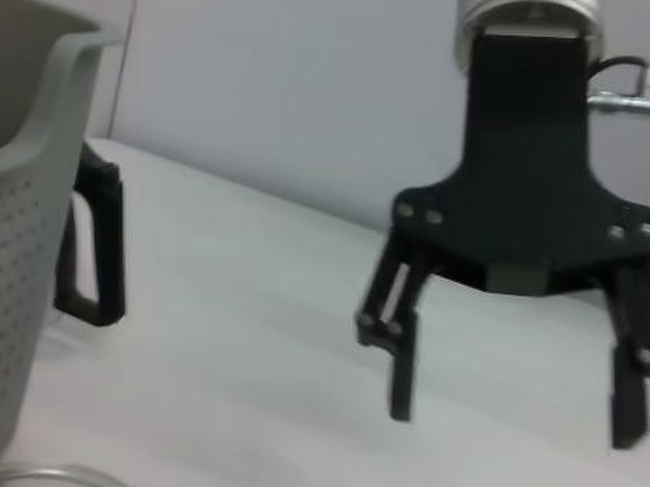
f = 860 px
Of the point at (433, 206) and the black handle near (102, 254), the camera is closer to the point at (433, 206).
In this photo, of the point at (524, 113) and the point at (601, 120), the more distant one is the point at (601, 120).
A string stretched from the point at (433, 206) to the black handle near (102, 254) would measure twenty-one centimetres.
